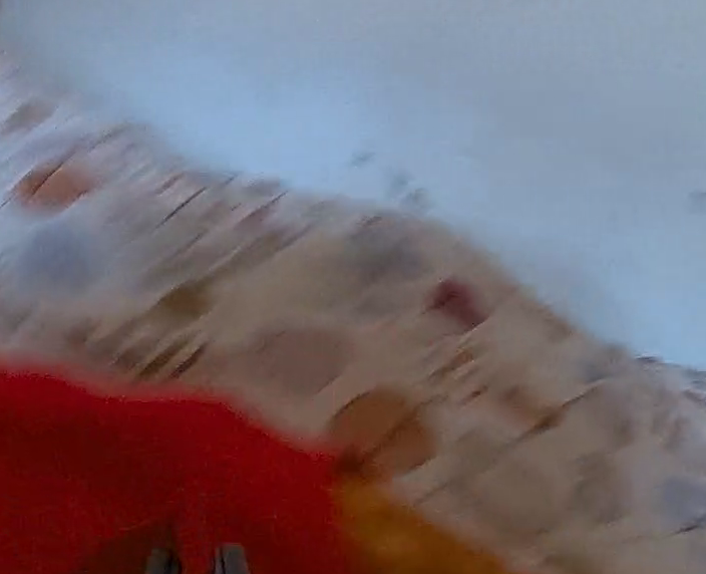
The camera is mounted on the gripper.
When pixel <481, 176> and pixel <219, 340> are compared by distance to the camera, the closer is pixel <219, 340>.
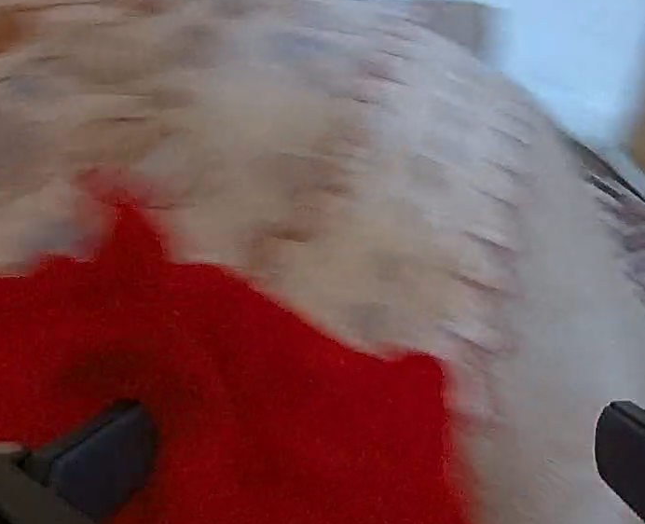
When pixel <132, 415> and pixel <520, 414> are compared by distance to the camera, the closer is pixel <132, 415>.
